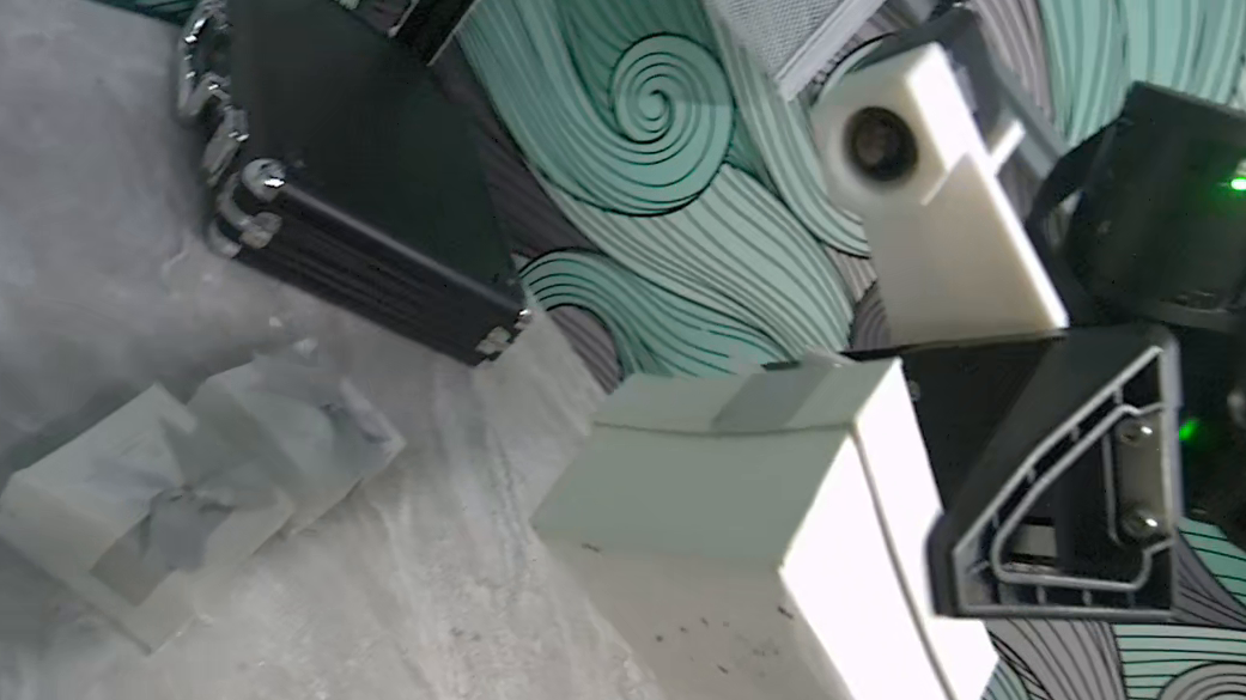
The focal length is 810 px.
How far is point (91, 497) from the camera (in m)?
0.291
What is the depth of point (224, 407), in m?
0.370
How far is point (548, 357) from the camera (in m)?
0.706
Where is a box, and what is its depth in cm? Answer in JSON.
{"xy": [742, 503], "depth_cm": 14.9}
